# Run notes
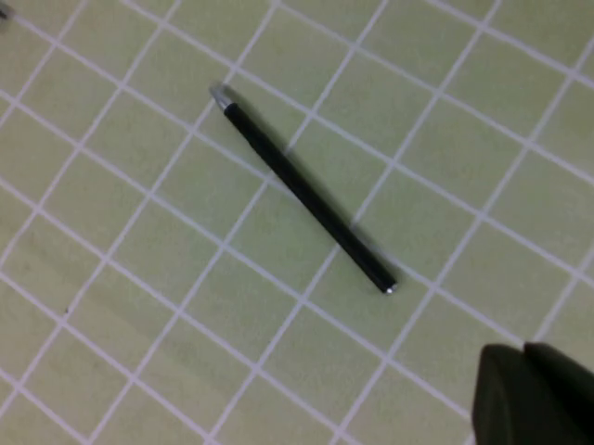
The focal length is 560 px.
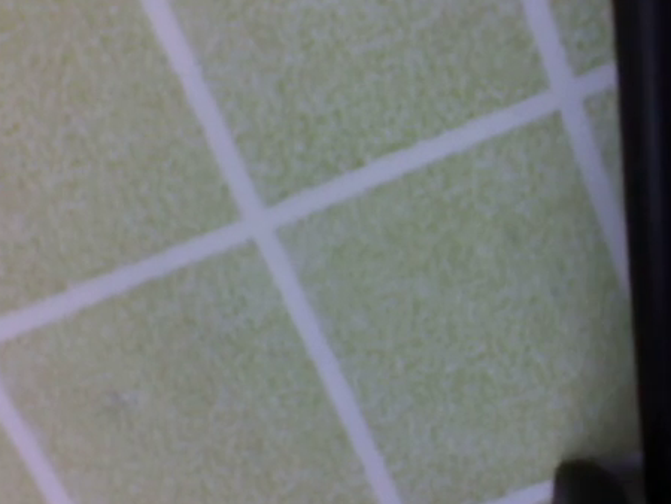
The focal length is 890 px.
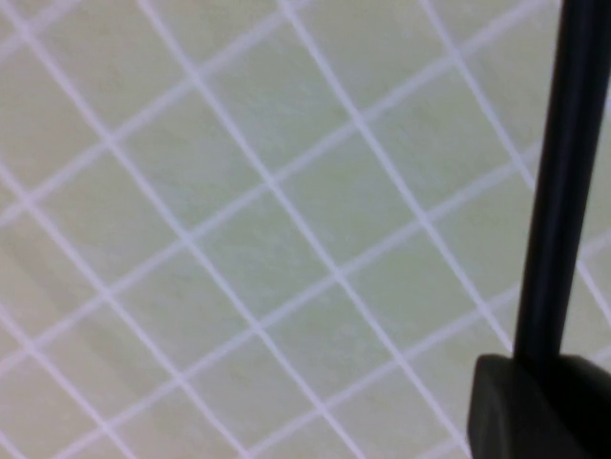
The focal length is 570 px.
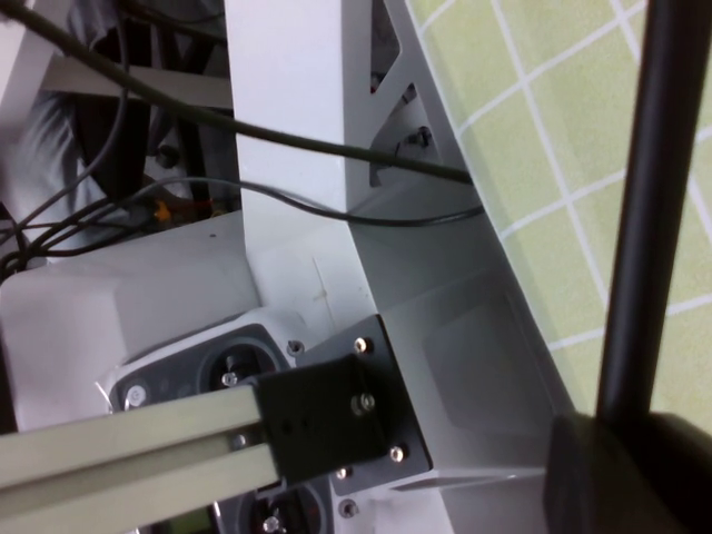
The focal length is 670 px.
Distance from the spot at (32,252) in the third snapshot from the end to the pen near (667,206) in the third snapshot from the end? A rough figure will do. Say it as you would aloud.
Three inches.
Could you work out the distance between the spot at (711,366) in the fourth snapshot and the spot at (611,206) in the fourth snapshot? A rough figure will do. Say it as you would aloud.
Two inches.
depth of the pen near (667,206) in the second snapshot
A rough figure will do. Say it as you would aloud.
Four inches.
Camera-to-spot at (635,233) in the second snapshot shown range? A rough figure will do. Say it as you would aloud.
Four inches.
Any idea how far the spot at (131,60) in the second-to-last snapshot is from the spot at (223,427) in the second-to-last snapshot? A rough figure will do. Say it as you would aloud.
Six inches.
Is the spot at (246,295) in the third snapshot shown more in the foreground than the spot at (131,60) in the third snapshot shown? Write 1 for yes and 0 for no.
0
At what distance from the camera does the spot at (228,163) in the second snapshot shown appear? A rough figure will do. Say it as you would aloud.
Four inches.
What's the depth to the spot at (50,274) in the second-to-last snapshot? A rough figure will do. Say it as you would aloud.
Nine inches.
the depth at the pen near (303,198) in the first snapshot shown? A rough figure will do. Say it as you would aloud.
Eleven inches.
